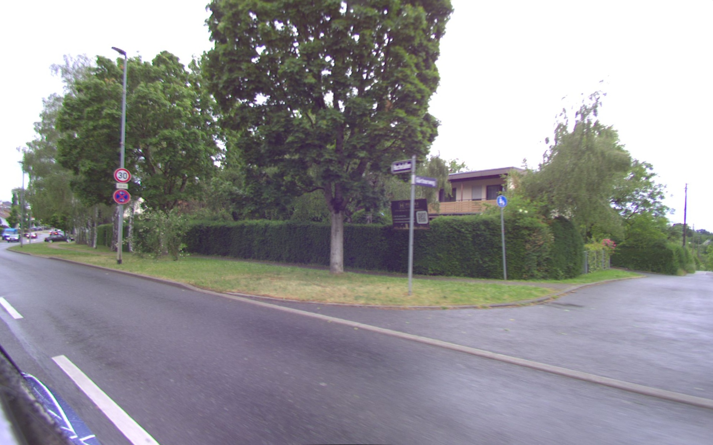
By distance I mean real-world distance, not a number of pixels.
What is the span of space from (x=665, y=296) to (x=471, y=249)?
609 centimetres

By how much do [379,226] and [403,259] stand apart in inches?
83.6

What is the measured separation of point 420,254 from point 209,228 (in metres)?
17.5

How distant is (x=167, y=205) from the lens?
69.4 feet

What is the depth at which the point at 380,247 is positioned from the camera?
1602 cm

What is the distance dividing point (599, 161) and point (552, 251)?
4.08 m

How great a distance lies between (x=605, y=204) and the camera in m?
14.7

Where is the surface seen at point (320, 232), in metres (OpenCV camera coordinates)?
(-1.53, 0.55, 18.63)

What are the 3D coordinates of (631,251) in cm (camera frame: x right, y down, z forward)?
(2555, 273, 3379)

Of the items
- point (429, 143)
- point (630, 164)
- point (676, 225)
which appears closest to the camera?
point (429, 143)

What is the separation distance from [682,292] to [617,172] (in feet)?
19.4

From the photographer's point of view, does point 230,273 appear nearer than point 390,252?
Yes

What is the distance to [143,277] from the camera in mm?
11356

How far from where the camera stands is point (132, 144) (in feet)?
59.0

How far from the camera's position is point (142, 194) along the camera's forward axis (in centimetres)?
1978

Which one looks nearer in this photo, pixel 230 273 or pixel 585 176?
pixel 230 273

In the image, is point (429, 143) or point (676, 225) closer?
point (429, 143)

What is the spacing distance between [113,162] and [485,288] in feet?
60.3

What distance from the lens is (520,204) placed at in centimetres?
1534

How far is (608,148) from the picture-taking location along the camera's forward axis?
14.7 meters

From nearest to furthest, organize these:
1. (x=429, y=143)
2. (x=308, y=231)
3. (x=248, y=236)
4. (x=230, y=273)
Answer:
(x=429, y=143), (x=230, y=273), (x=308, y=231), (x=248, y=236)

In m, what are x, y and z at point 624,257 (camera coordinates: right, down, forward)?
(25.22, 3.25, 34.19)

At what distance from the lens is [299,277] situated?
12.0 metres
